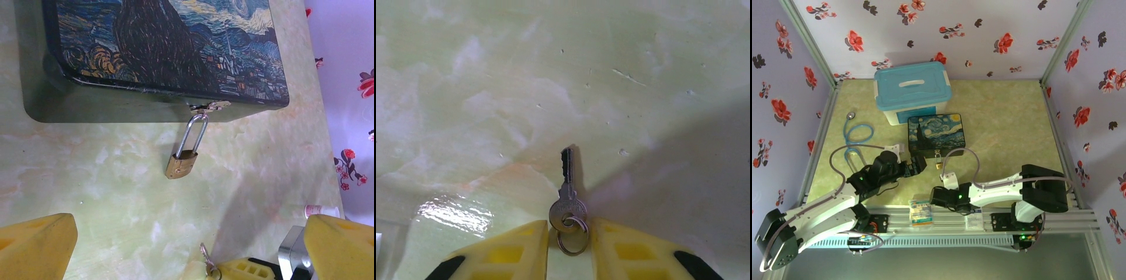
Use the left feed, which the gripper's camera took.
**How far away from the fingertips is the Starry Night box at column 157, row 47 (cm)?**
10.0cm

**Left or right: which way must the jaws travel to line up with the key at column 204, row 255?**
Right

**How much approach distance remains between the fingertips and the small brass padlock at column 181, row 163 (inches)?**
4.4in

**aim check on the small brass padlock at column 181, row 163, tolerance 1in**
Nope

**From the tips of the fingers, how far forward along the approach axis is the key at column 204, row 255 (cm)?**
8.7cm

